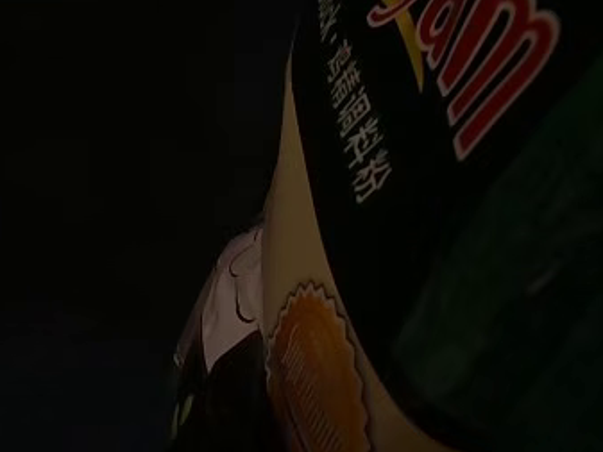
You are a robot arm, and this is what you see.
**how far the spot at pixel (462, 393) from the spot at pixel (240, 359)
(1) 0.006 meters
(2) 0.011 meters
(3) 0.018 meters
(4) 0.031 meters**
(4)

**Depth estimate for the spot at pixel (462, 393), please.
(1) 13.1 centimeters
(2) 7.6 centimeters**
(2)

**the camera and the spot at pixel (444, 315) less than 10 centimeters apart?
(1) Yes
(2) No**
(1)

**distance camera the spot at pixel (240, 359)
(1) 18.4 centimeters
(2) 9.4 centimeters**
(2)

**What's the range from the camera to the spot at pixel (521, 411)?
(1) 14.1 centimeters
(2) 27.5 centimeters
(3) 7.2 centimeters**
(3)

